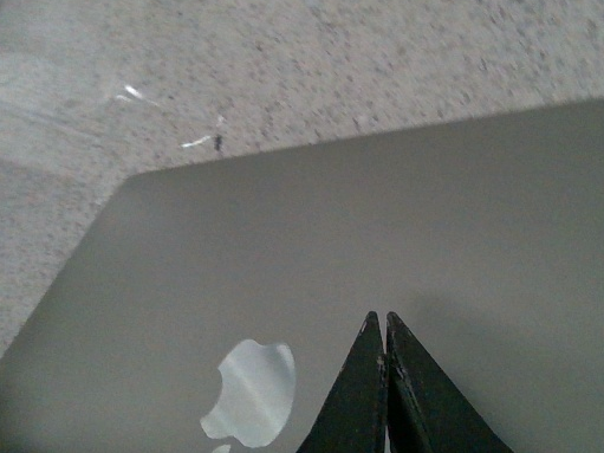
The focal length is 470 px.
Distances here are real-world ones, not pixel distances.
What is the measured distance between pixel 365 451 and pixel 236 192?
0.564 feet

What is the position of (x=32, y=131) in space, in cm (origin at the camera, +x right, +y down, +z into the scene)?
(-21.9, -7.7, 39.4)

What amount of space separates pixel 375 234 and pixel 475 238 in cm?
3.8

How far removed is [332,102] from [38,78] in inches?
12.80

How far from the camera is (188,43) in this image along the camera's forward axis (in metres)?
0.281

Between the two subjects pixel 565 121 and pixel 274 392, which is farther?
pixel 274 392

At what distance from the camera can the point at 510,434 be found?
121mm

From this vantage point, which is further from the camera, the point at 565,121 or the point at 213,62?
the point at 213,62

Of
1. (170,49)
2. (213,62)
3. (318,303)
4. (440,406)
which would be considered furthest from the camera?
(170,49)

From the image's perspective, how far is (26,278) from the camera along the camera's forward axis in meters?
0.344

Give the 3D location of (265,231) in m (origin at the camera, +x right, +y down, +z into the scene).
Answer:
(-0.016, 0.002, 0.206)

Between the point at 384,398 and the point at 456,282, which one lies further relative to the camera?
the point at 456,282

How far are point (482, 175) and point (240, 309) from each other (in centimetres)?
11.2

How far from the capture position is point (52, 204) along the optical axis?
344mm

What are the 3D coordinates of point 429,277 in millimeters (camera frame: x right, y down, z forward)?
(41, 16, 150)

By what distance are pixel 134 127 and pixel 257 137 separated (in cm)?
11.1

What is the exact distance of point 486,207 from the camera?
0.476 feet

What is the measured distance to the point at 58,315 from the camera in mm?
302

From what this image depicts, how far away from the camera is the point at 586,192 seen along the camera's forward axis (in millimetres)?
127

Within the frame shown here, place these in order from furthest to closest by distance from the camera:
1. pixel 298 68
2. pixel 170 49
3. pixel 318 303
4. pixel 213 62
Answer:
pixel 170 49 → pixel 213 62 → pixel 298 68 → pixel 318 303

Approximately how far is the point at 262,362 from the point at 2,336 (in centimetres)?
25.3

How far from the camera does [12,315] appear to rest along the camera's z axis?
34.4cm

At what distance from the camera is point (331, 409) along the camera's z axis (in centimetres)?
7.0
